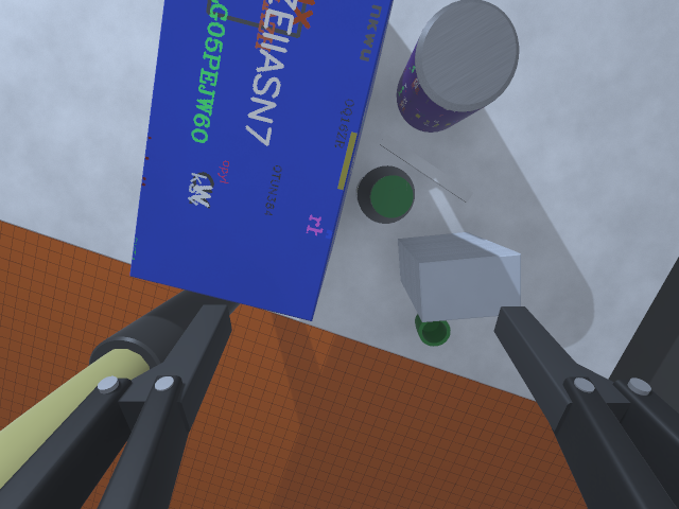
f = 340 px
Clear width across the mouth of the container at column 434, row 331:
27 mm
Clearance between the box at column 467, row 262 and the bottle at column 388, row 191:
32 mm
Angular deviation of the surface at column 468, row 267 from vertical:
90°
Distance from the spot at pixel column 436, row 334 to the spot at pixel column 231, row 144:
318 mm
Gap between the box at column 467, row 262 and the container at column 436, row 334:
35 mm
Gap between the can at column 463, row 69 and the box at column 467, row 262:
108 mm
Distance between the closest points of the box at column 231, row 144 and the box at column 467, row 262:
68 mm
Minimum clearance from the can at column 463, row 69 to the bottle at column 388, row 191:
51 mm
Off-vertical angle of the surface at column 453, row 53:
90°
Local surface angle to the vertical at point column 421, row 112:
0°
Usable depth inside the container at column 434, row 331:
27 mm
